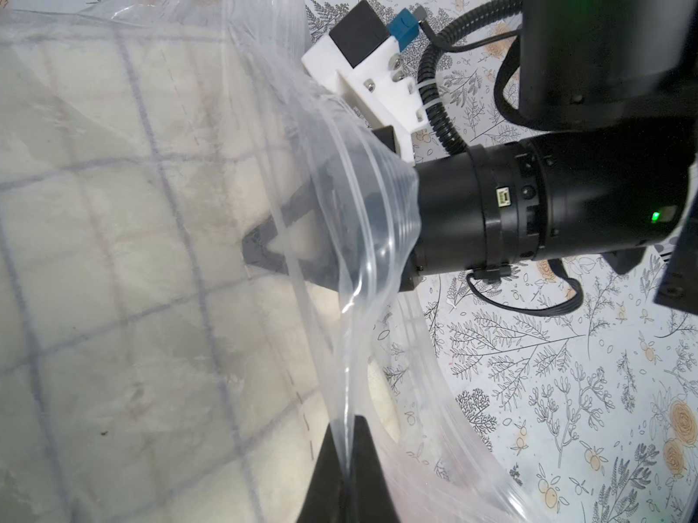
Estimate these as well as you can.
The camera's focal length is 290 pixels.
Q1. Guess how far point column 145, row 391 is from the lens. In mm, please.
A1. 139 mm.

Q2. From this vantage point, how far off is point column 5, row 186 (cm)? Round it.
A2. 13 cm.

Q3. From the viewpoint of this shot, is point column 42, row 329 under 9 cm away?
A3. No.

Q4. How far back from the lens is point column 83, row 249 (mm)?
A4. 142 mm.

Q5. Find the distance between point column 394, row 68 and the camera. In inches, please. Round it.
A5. 7 in.

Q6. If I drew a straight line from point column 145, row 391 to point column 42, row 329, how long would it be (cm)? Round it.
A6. 5 cm.

